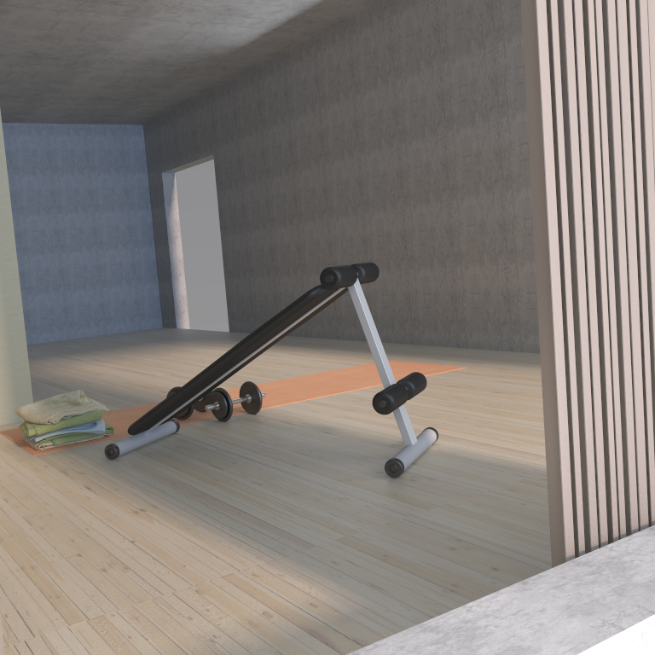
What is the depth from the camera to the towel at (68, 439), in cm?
376.3
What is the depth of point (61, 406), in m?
3.675
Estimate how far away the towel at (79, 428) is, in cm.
373.7
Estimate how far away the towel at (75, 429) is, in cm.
376.4
